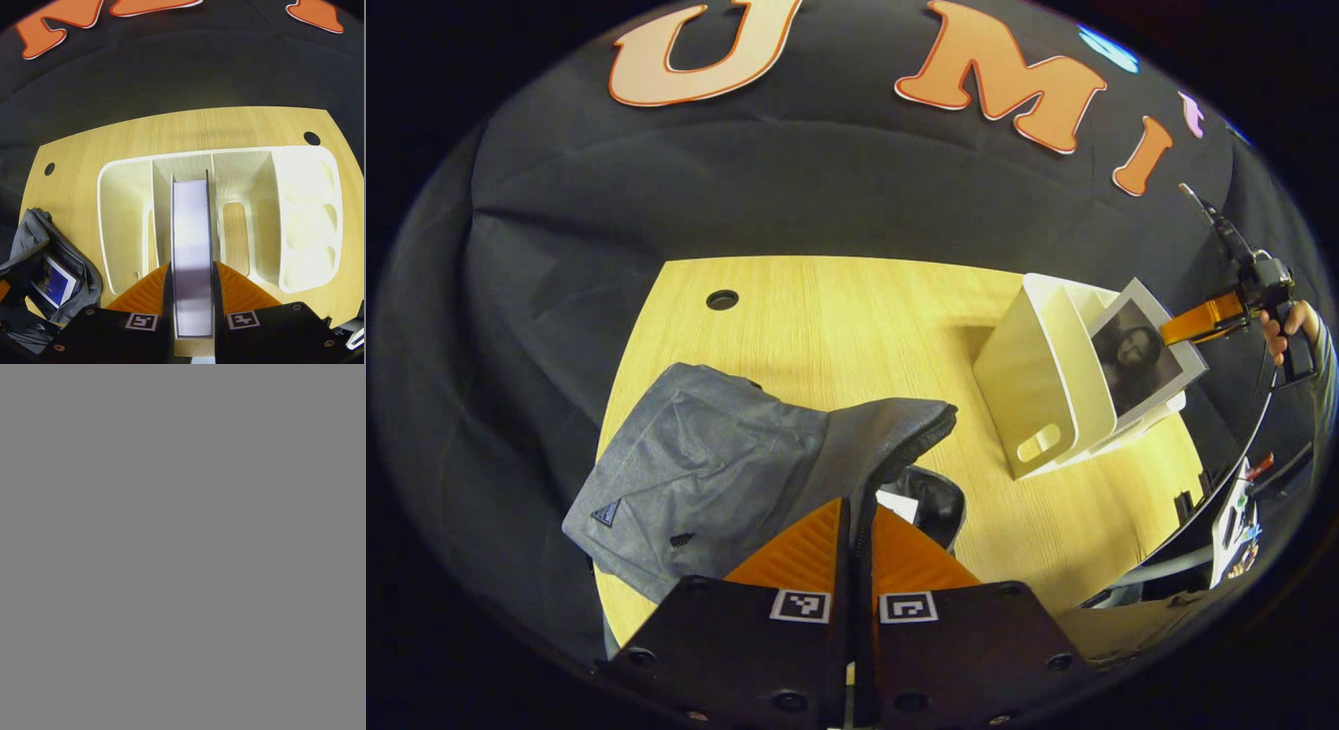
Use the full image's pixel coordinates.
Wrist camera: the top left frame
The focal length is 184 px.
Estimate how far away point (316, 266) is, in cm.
19.3
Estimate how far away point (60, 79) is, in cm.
27.5
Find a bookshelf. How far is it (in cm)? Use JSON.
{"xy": [306, 210], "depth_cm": 21.0}
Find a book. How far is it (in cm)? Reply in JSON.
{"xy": [191, 250], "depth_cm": 14.5}
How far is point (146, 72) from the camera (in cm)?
32.1
